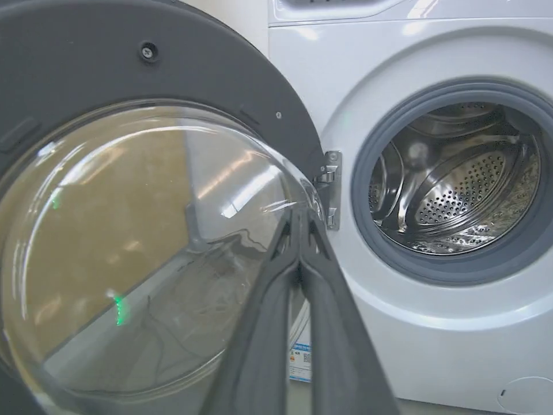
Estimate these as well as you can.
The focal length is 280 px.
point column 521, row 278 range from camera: 423 millimeters
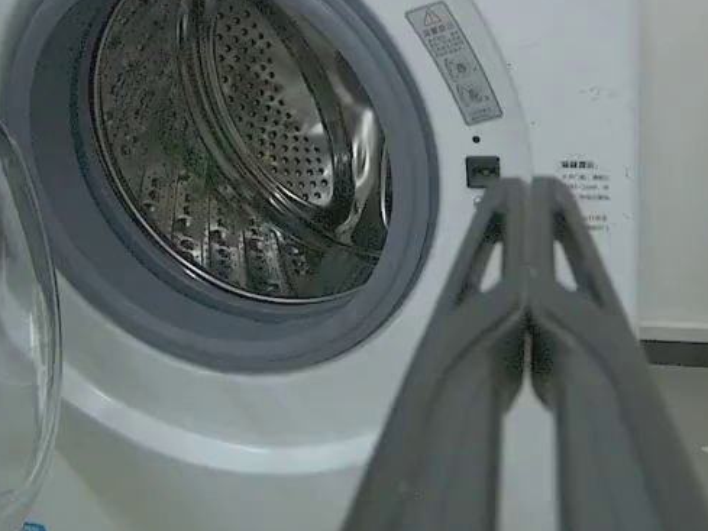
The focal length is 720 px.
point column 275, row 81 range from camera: 909 millimeters
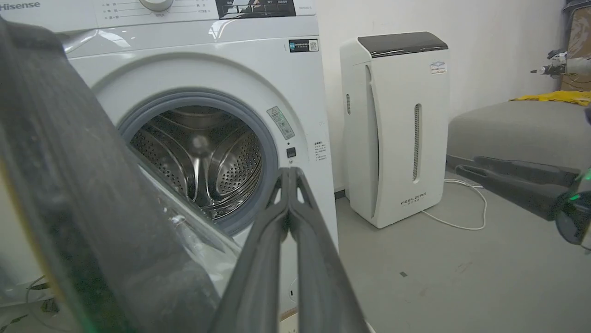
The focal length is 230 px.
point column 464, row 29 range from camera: 1264 millimeters
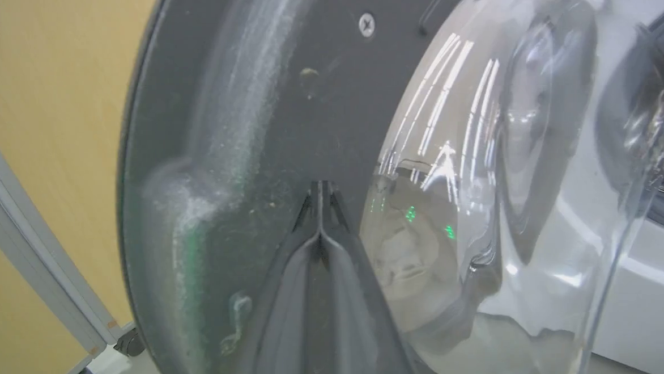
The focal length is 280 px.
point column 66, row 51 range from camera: 400 millimeters
